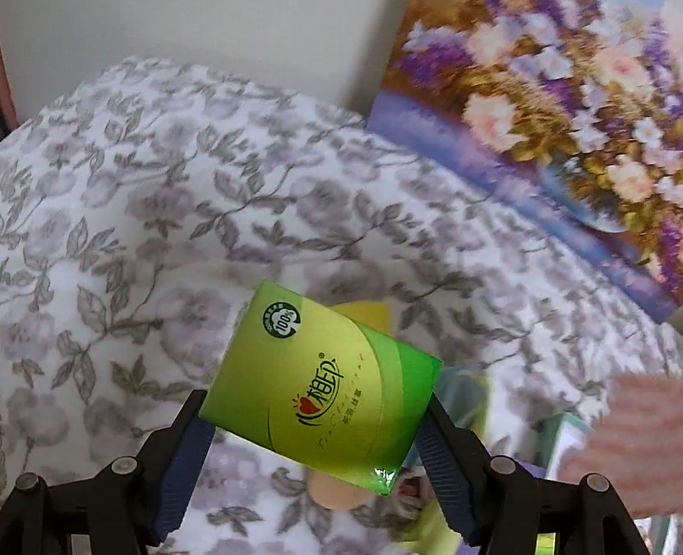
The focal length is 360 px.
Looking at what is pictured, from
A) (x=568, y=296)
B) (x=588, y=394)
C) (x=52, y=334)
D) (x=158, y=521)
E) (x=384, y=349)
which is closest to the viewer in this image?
(x=158, y=521)

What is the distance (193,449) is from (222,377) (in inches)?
0.93

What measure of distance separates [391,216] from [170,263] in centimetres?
23.4

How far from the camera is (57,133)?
14.21 inches

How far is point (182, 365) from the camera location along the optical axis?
24.9 centimetres

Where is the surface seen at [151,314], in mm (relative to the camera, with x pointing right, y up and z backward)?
(-158, -29, -264)

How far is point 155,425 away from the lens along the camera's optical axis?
21.9 centimetres

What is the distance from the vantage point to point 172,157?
36.8cm

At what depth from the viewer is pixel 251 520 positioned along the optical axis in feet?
0.656

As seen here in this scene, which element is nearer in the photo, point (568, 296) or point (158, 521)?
point (158, 521)

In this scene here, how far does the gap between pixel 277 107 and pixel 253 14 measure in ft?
0.585

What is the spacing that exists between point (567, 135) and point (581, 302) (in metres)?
0.214

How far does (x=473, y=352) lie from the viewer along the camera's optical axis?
1.032 ft

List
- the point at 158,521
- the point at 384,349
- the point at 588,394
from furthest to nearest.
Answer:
the point at 588,394 > the point at 384,349 > the point at 158,521

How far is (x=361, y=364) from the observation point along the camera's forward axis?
0.101 meters

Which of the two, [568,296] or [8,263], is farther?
[568,296]

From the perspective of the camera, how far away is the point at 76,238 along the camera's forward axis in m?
0.284

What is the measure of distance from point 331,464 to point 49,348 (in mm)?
278

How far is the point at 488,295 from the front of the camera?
35.5cm

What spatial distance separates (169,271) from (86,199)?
15.5cm

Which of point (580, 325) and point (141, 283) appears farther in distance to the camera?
point (580, 325)

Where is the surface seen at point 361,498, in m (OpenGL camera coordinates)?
(0.018, -0.159, -0.220)

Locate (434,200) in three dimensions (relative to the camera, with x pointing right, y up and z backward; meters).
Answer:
(0.114, 0.095, -0.417)
